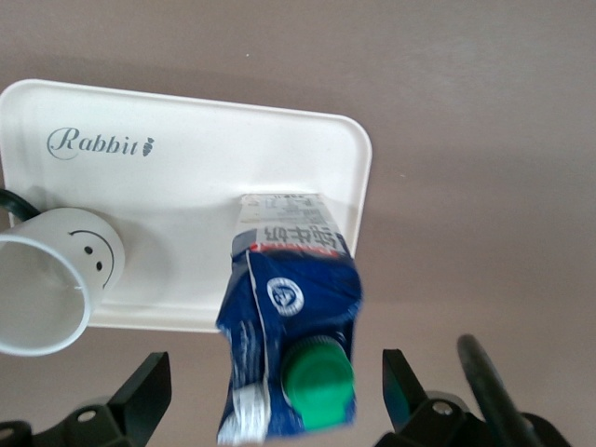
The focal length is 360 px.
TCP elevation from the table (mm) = 191
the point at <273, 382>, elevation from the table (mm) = 199
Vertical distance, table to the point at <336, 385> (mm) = 201
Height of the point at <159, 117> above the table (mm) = 0
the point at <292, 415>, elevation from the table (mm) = 202
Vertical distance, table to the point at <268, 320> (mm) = 186
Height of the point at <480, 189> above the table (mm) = 0
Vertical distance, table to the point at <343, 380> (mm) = 200
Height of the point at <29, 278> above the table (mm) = 33
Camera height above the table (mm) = 328
